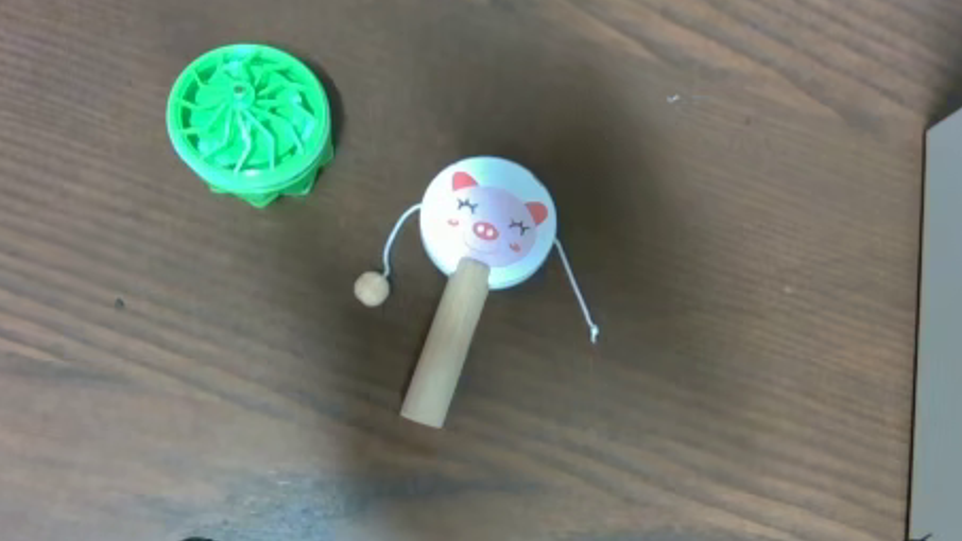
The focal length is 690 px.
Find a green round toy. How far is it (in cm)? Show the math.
Pixel: (249, 111)
Endpoints: (200, 176), (306, 70)
Size in pixels = sqrt((306 - 200)^2 + (176 - 70)^2) = 150 px
Real size: about 5.1 cm
Depth = focal length * real size / size in pixels = 690 * 5.1 / 150 = 23.5 cm
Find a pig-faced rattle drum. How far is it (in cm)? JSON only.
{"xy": [489, 219], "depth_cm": 25.1}
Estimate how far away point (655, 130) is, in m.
0.28
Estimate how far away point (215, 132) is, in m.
0.23
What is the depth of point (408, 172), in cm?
26.0
